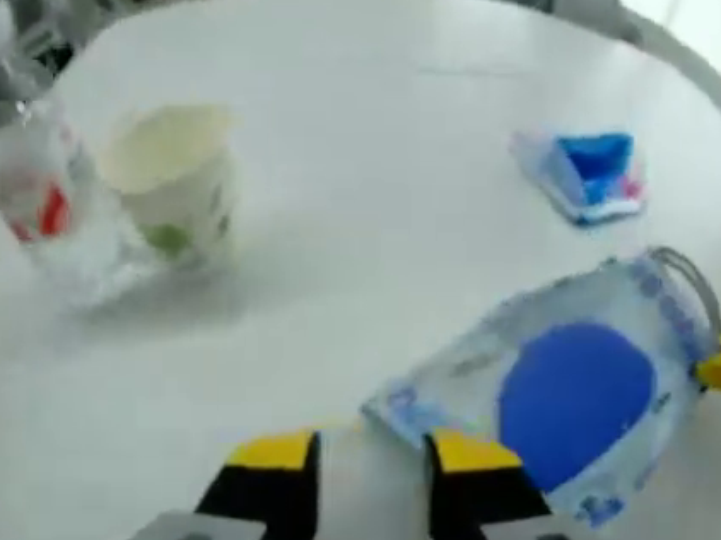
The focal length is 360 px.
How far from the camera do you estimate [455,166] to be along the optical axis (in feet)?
0.88

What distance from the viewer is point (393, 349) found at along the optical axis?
0.18 meters

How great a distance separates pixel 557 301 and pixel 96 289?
10.60 inches

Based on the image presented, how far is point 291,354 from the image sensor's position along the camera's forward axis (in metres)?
0.17

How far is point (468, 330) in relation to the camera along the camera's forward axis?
187 mm

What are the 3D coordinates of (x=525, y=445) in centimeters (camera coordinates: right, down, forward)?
(7.4, 7.8, 13.8)

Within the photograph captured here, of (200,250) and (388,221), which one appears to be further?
(388,221)

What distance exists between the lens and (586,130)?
1.165 ft

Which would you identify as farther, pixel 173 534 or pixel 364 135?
pixel 364 135

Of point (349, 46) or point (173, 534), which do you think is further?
point (349, 46)

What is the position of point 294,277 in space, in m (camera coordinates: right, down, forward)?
(-0.036, 0.004, 0.197)

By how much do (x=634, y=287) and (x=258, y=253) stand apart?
9.37 inches

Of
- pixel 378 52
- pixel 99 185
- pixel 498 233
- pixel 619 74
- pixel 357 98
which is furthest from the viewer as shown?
pixel 619 74

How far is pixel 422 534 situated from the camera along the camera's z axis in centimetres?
12.4

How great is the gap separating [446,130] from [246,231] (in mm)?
196

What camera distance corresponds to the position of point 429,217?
23.4 cm

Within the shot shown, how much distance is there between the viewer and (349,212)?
229mm

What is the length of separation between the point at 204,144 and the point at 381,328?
0.12m

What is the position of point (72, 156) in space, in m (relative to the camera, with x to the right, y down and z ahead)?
(-0.127, -0.052, 0.118)

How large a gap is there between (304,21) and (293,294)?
0.50 metres

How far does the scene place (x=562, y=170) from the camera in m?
0.25

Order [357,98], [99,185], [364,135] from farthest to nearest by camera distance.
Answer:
1. [357,98]
2. [364,135]
3. [99,185]

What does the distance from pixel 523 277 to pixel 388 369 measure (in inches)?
4.22
